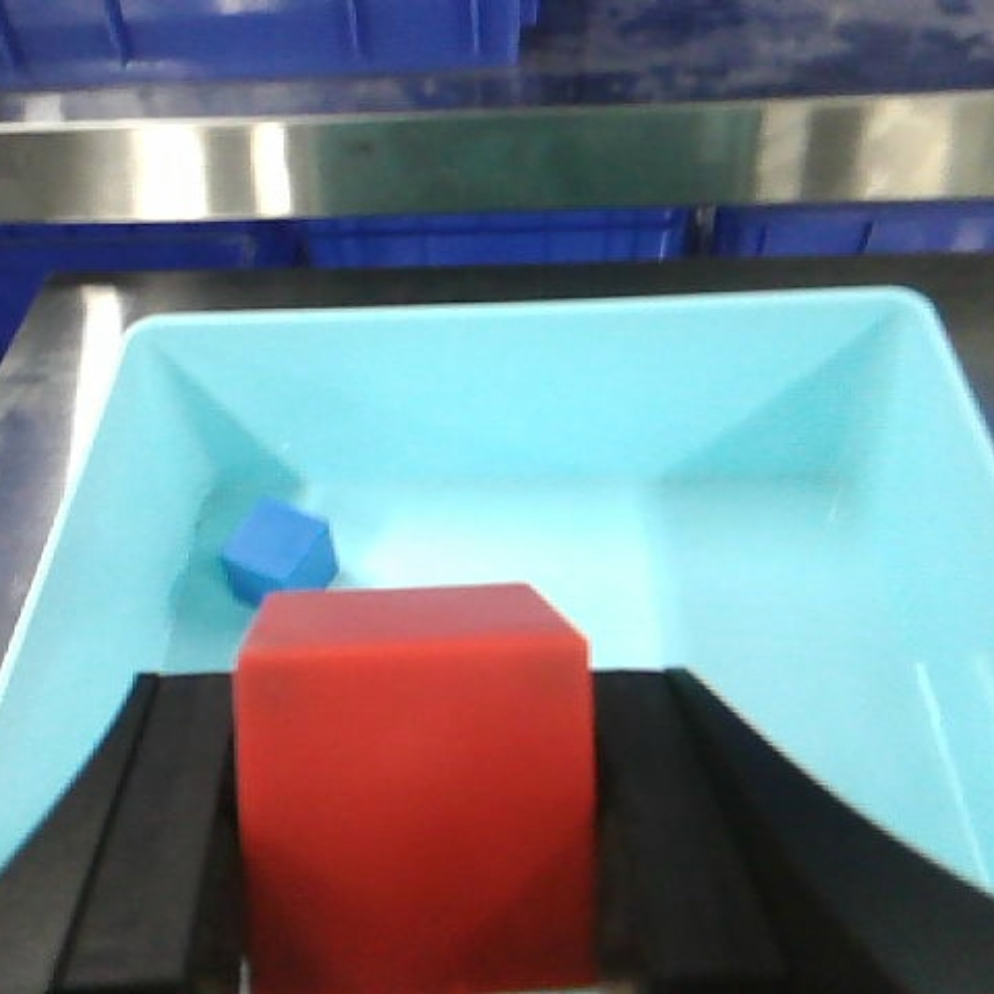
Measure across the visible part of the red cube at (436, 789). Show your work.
Actual size: about 3.3 cm
Edge pixels: (238, 797), (592, 784)
Size in the image = sqrt((592 - 238)^2 + (797 - 784)^2) = 354 px
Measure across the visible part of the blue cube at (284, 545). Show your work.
Actual size: about 4.5 cm
Edge pixels: (222, 560), (331, 534)
Size in the image = sqrt((331 - 222)^2 + (560 - 534)^2) = 112 px
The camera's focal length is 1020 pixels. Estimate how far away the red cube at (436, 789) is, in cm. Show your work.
Distance = focal length * actual size / size in the image = 1020 * 3.3 / 354 = 9.5 cm
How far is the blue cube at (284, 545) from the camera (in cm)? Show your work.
Distance = focal length * actual size / size in the image = 1020 * 4.5 / 112 = 41.0 cm
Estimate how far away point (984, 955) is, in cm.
6.4
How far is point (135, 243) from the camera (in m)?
1.05
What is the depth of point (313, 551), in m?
0.42
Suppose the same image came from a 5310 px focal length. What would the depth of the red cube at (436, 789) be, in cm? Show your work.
Distance = focal length * actual size / size in the image = 5310 * 3.3 / 354 = 49.5 cm
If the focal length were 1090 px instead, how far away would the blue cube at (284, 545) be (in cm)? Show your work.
Distance = focal length * actual size / size in the image = 1090 * 4.5 / 112 = 43.8 cm
